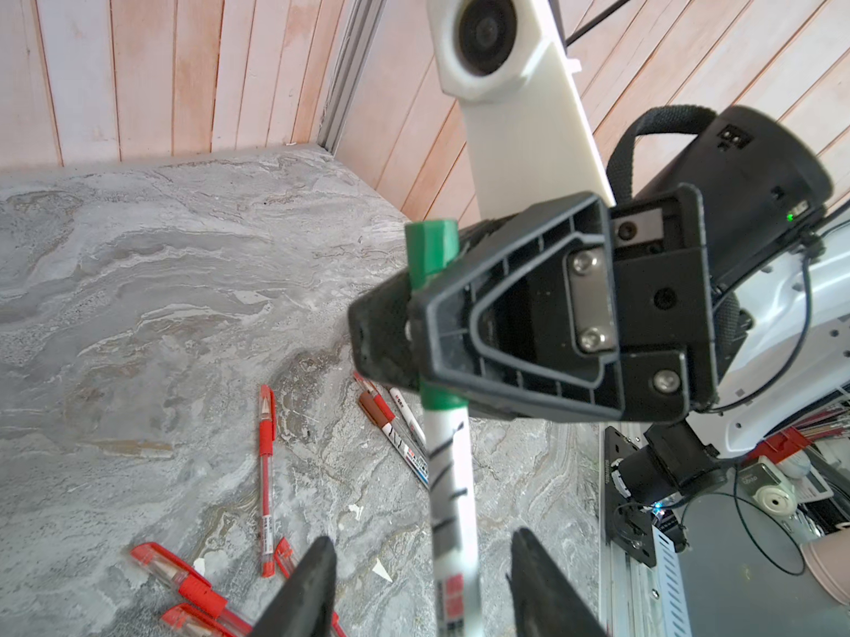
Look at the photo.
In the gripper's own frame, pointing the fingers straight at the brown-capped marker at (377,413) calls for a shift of 4.8 centimeters to the left and 15.0 centimeters down.
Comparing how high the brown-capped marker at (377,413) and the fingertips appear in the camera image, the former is higher.
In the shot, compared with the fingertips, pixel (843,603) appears lower.
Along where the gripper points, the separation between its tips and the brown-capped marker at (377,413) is 24.4 centimeters.
